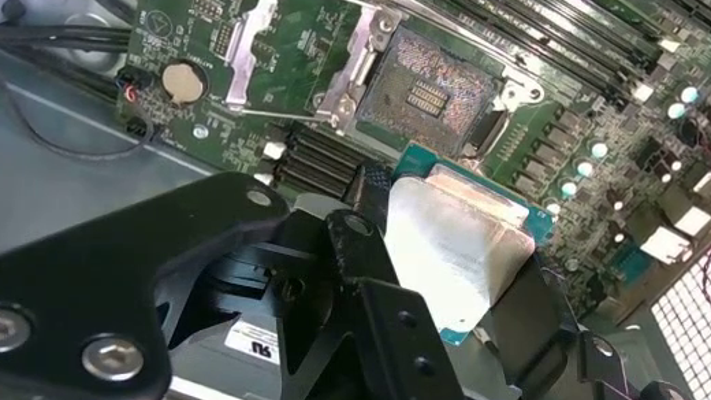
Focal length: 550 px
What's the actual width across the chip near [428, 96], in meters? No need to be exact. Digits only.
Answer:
0.06
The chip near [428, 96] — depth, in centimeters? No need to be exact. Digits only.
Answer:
28
